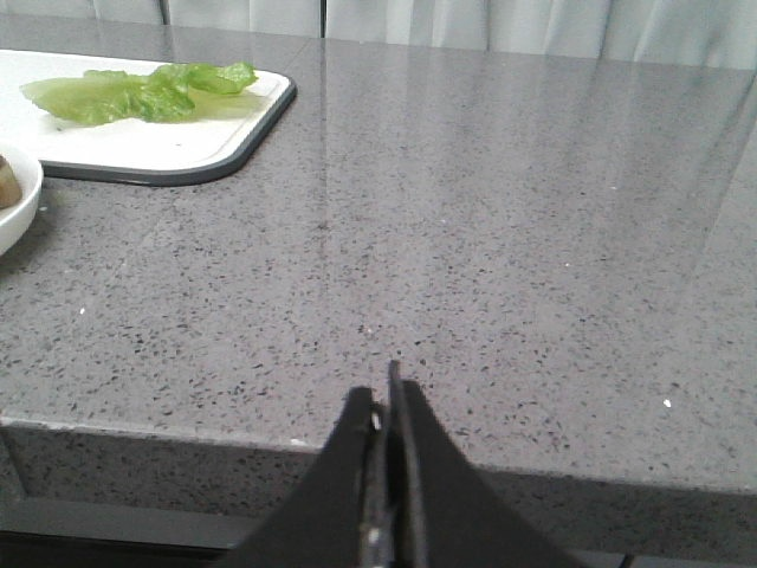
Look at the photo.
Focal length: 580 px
Can you tell me the distance from the gripper's fingers to the lettuce at column 136, row 92? -> 38.3 cm
